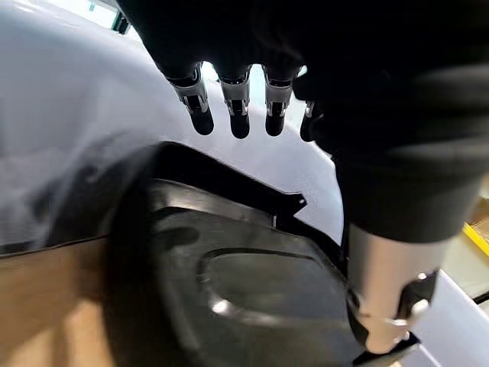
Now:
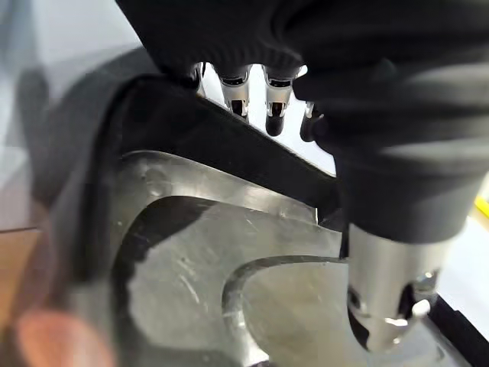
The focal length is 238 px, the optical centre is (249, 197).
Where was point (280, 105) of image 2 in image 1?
on the gripper
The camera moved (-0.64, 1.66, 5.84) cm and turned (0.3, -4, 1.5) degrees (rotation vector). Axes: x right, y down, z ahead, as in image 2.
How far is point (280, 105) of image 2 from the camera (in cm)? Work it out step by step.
Same point in image 1: it moves with the camera, so can't triangulate
Estimated depth ≈ 13.6 cm
